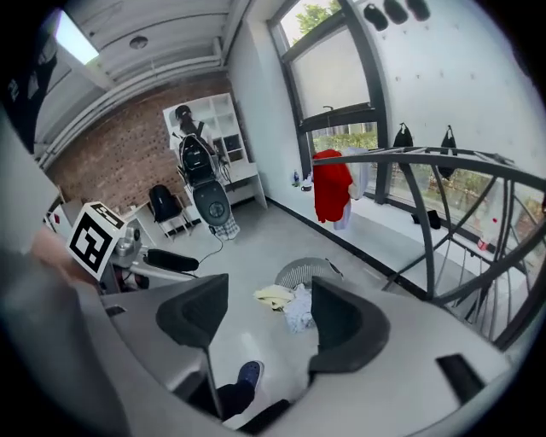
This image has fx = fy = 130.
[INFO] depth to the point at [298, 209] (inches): 59.7
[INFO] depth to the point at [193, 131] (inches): 36.0
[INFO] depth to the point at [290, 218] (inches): 65.2
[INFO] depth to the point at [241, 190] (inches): 92.4
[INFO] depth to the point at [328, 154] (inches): 19.7
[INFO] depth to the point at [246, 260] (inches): 46.8
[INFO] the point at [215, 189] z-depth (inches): 44.8
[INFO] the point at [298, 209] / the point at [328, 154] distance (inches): 40.8
